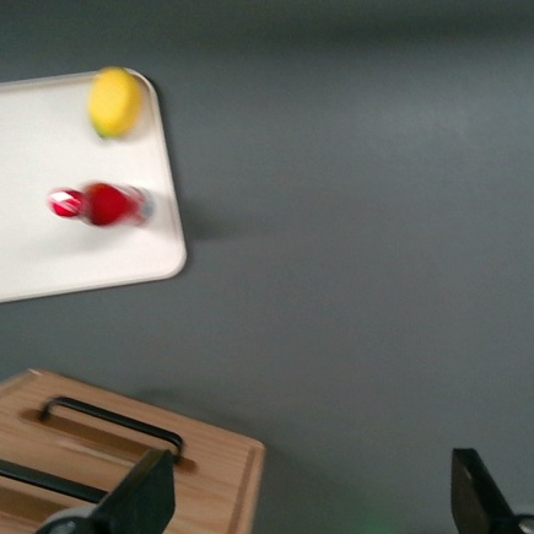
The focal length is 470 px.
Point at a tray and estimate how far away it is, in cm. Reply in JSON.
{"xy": [12, 263], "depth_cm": 62.3}
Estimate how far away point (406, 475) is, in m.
0.717
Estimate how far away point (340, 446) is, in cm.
70.1
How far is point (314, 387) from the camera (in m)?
0.683
